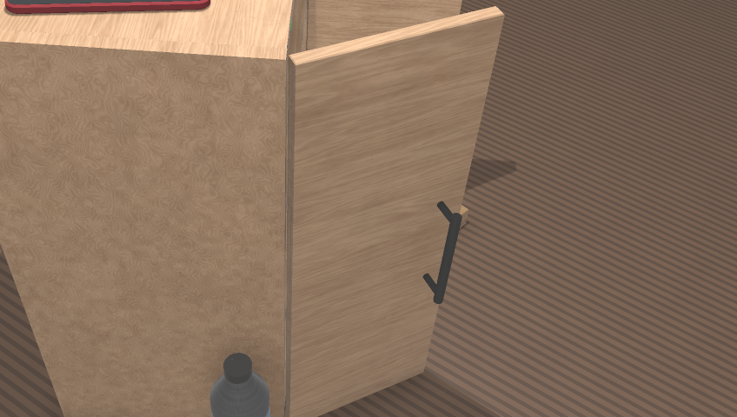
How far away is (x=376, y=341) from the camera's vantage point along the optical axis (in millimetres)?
991

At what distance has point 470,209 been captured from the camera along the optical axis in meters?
1.332

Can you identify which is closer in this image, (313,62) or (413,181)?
(313,62)

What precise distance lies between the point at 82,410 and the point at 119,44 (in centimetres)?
55.7

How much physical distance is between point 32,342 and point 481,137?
0.799m

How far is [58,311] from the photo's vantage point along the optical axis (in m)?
0.869

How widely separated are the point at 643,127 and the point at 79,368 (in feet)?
3.487

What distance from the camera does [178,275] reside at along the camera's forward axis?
0.826 m

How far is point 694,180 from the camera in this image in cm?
142.3

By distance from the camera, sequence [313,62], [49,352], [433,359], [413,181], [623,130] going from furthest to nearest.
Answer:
[623,130], [433,359], [49,352], [413,181], [313,62]

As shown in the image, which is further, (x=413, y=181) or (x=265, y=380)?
(x=265, y=380)

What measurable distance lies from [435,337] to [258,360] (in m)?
0.308

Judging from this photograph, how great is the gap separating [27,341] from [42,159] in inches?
18.71

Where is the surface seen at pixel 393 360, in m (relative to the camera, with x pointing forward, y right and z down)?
(1.043, 0.031, 0.192)

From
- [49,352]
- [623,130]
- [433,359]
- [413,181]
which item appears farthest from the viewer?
[623,130]

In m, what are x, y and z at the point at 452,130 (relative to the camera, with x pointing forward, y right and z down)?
(0.782, 0.079, -0.074)

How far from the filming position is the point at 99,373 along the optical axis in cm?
95.5

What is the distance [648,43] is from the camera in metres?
1.706

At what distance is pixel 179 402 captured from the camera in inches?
39.39

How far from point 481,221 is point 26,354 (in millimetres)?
691

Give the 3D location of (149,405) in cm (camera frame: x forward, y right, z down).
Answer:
(100.5, -26.6, 24.0)

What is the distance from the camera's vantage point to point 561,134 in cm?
148.2
